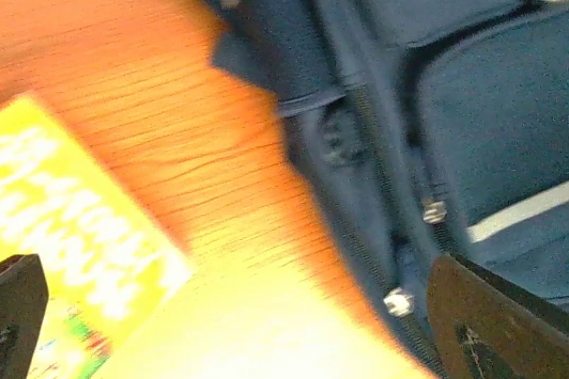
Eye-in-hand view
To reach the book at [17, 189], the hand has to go left.
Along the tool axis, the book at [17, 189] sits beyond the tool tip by 10.3 centimeters.
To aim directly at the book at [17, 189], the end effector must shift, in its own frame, down.
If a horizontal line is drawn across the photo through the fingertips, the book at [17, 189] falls above it.
